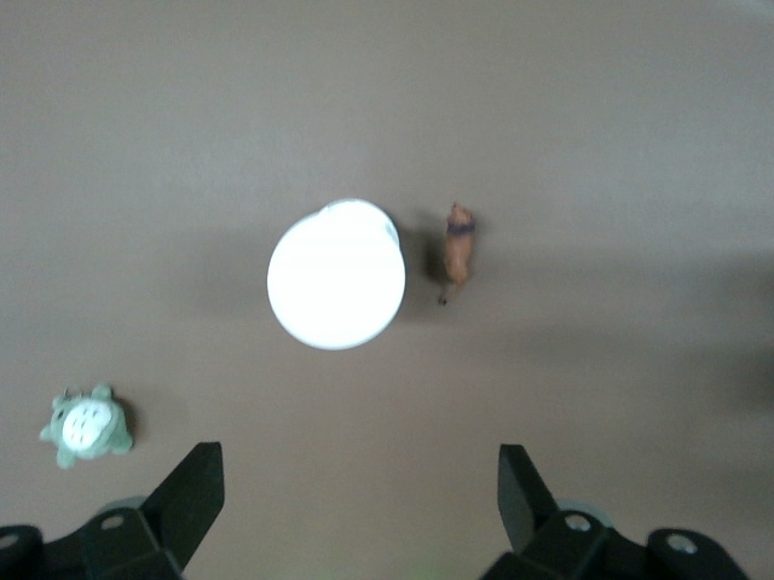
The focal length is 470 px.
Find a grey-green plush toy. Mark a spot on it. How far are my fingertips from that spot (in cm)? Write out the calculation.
Where the fingertips would meet: pixel (361, 472), depth ≈ 16.4 cm
Grey-green plush toy: pixel (87, 428), depth ≈ 60.1 cm
Ahead = object depth - fingertip depth = 60.1 - 16.4 = 43.7 cm
Right of the fingertips ≈ -38.2 cm
Down from the fingertips ≈ 11.0 cm
Distance = √(ahead² + right² + down²) = √(43.7² + (-38.2)² + 11.0²) = 59.1 cm
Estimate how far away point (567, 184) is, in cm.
59.0
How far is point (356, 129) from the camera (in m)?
0.585
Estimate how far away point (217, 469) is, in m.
0.148
